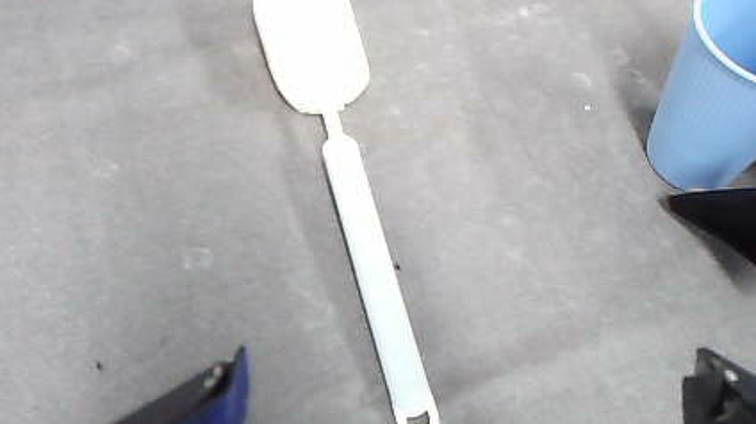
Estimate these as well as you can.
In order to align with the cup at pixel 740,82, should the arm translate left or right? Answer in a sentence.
Pretty sure it's right.

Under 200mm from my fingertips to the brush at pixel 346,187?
no

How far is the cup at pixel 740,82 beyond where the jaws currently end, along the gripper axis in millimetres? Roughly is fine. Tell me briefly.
277mm.

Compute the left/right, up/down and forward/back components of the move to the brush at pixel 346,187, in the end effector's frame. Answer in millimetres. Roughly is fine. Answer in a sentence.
It's 64mm left, 61mm down and 281mm forward in the gripper's frame.

